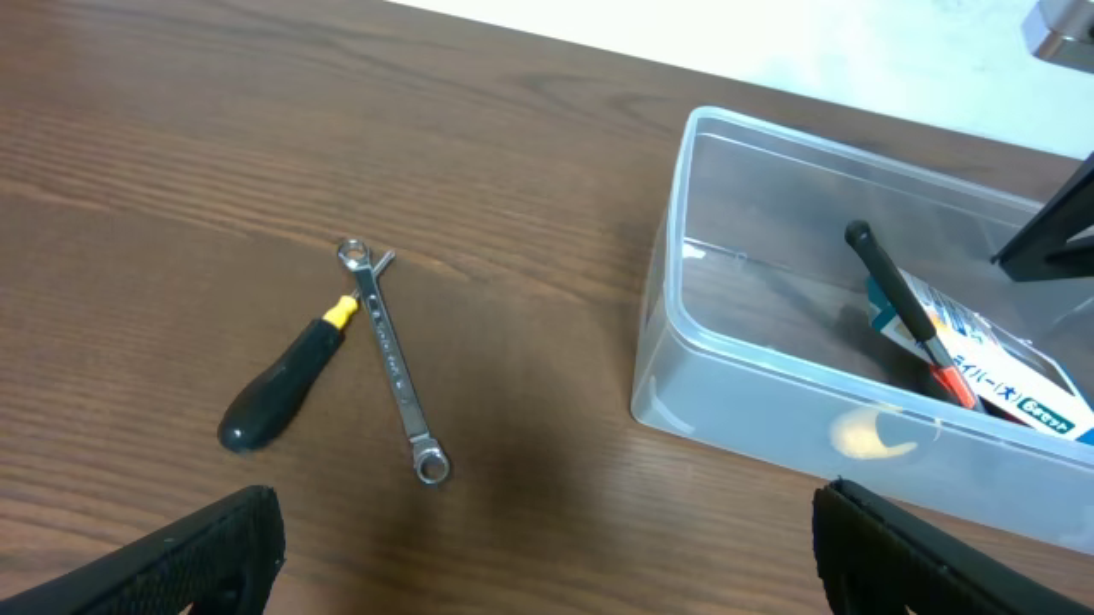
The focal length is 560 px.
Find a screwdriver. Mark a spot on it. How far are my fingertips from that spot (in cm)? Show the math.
Where the fingertips would meet: at (545, 505), depth ≈ 9.5 cm
Screwdriver: at (264, 409), depth ≈ 26.0 cm
Ahead = object depth - fingertip depth = 26.0 - 9.5 = 16.5 cm
Right of the fingertips ≈ -13.4 cm
Down from the fingertips ≈ 1.4 cm
Straight-line distance = sqrt(ahead^2 + right^2 + down^2) = sqrt(16.5^2 + (-13.4)^2 + 1.4^2) = 21.3 cm
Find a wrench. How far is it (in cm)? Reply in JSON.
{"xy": [431, 460], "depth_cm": 27.4}
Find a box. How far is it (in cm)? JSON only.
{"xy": [773, 378], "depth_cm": 23.2}
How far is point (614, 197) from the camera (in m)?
0.431
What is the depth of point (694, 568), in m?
0.265
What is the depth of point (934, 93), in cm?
57.8
